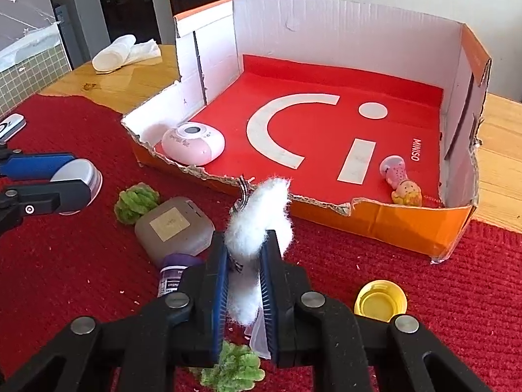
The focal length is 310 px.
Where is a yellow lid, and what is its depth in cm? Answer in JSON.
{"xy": [380, 301], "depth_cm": 15.3}
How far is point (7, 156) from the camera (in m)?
0.168
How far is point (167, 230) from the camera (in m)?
0.195
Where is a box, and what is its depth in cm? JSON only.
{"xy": [311, 88], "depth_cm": 35.0}
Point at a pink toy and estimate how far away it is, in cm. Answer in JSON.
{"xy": [190, 144], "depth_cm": 24.0}
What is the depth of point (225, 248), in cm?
10.7
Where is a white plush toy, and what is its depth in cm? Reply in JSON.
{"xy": [261, 211], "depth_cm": 11.2}
